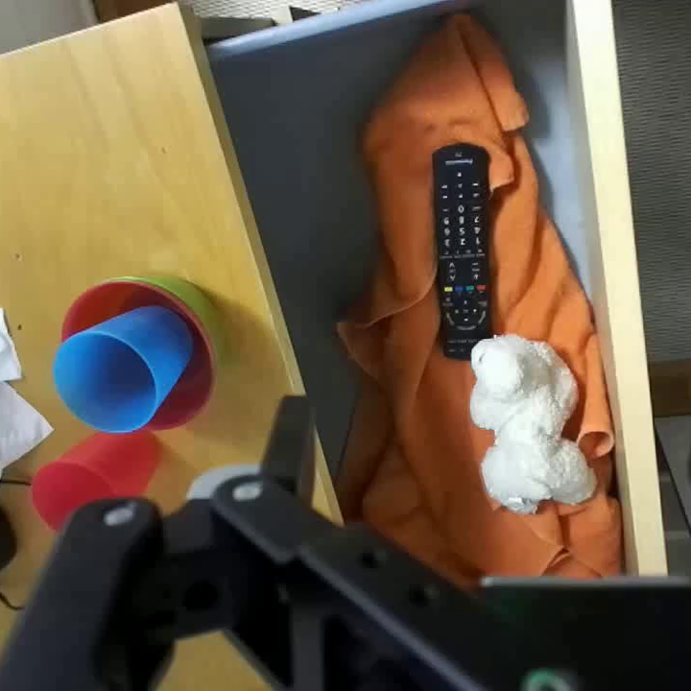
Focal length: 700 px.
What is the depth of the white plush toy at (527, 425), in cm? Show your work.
Physical size ≈ 15.8 cm
Edge pixels: (509, 335), (543, 499)
Size in pixels = sqrt((543 - 509)^2 + (499 - 335)^2) = 167 px
Distance from the camera = focal length * physical size / size in pixels = 700 * 15.8 / 167 = 66.2 cm
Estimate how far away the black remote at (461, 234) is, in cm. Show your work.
Physical size ≈ 20.9 cm
Edge pixels: (460, 144), (464, 359)
Size in pixels = sqrt((464 - 460)^2 + (359 - 144)^2) = 215 px
Distance from the camera = focal length * physical size / size in pixels = 700 * 20.9 / 215 = 68.0 cm
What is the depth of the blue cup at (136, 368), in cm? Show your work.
Physical size ≈ 9.4 cm
Edge pixels: (64, 399), (192, 345)
Size in pixels = sqrt((192 - 64)^2 + (399 - 345)^2) = 139 px
Distance from the camera = focal length * physical size / size in pixels = 700 * 9.4 / 139 = 47.3 cm
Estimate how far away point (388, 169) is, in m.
0.668
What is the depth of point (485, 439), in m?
0.727
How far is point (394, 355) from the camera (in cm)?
72.8
